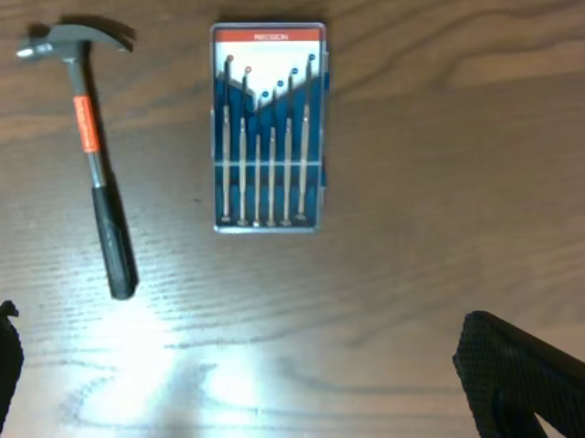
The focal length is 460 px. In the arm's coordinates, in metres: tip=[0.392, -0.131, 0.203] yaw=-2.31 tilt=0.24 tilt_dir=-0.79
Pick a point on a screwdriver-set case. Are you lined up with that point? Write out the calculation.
Screwdriver-set case: pixel (269, 55)
Spot straight below the gripper: (232, 176)
Error right in the image ≈ 0.023 m
Error up in the image ≈ 0.076 m
Image right, in the arm's axes = (cos(yaw), sin(yaw)) = (cos(-2.31), sin(-2.31)) = (-0.674, -0.739)
Image up, in the arm's axes = (-sin(yaw), cos(yaw)) = (0.739, -0.674)
Move = error right · image right + error up · image up = 0.023 · (-0.674, -0.739) + 0.076 · (0.739, -0.674) = (0.041, -0.068) m
Goal = tip + move = (0.392, -0.131) + (0.041, -0.068) = (0.433, -0.199) m
Length of the move = √(0.041² + (-0.068)²) = 0.079 m
Lined up (within 0.02 m)? 0.079 ≥ 0.02, so no
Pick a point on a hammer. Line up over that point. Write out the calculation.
Hammer: pixel (64, 44)
Spot straight below the gripper: (232, 176)
Error right in the image ≈ -0.102 m
Error up in the image ≈ 0.082 m
Image right, in the arm's axes = (cos(yaw), sin(yaw)) = (cos(-2.31), sin(-2.31)) = (-0.674, -0.739)
Image up, in the arm's axes = (-sin(yaw), cos(yaw)) = (0.739, -0.674)
Move = error right · image right + error up · image up = -0.102 · (-0.674, -0.739) + 0.082 · (0.739, -0.674) = (0.129, 0.020) m
Goal = tip + move = (0.392, -0.131) + (0.129, 0.020) = (0.521, -0.111) m
Length of the move = √(0.129² + 0.020²) = 0.131 m
Lined up to begin with (within 0.02 m)? 0.131 ≥ 0.02, so no
